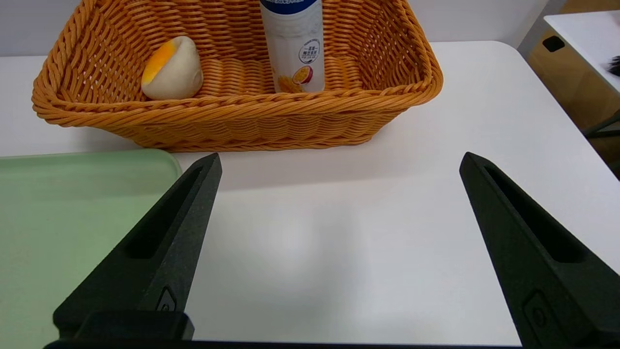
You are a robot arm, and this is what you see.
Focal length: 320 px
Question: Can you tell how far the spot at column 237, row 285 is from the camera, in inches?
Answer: From the viewpoint of this photo, the spot at column 237, row 285 is 9in away.

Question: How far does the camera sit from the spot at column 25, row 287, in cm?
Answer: The spot at column 25, row 287 sits 23cm from the camera.

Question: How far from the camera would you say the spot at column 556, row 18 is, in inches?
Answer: The spot at column 556, row 18 has a depth from the camera of 39in.

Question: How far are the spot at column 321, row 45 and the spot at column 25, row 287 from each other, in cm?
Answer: Between the spot at column 321, row 45 and the spot at column 25, row 287, the distance is 30cm.

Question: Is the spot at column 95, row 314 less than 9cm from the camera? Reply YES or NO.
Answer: YES

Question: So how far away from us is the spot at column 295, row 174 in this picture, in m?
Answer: The distance between the lens and the spot at column 295, row 174 is 0.30m.

